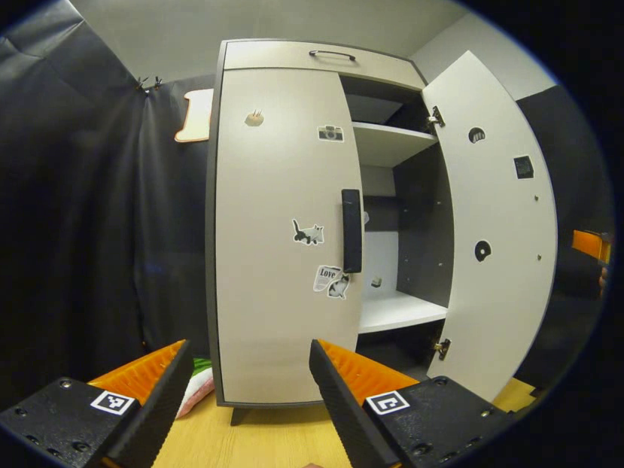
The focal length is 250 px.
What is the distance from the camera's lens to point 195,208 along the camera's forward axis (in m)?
0.73

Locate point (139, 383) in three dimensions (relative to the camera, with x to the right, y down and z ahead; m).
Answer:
(-0.072, 0.079, 0.068)

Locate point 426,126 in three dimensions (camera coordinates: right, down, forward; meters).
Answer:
(0.304, -0.294, 0.498)

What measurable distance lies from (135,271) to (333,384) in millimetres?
859

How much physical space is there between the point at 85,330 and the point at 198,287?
0.42 meters

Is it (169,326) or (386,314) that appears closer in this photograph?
(386,314)

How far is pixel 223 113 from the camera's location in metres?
0.36

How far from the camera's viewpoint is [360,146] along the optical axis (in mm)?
554

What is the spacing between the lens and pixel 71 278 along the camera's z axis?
1.150 ft

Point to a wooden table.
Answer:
[253, 445]

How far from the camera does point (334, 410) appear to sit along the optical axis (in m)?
0.09

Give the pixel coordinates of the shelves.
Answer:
(400, 311)

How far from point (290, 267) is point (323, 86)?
40.8cm

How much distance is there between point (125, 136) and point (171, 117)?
212 millimetres

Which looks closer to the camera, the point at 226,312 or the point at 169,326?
the point at 226,312

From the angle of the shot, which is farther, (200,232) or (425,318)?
(200,232)

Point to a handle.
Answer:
(332, 54)

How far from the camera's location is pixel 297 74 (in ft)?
1.30

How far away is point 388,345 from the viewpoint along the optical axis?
27.49 inches

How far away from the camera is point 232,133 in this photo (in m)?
0.36
